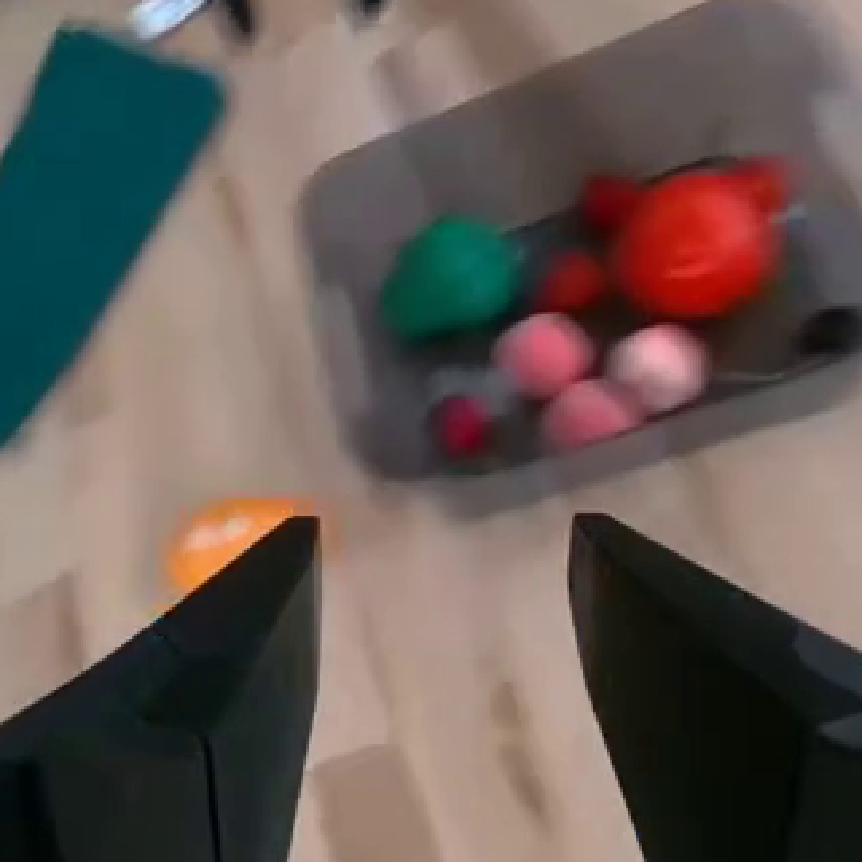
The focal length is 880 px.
If the orange toy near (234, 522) started tipping sideways toward the red ball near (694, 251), which side of the orange toy, right or left as the camera sees it, would need a brace?
right
If sunlight bounced off a mirror at the red ball and landed on the orange toy, which way in the frame would the reflected light travel, left or right?
left
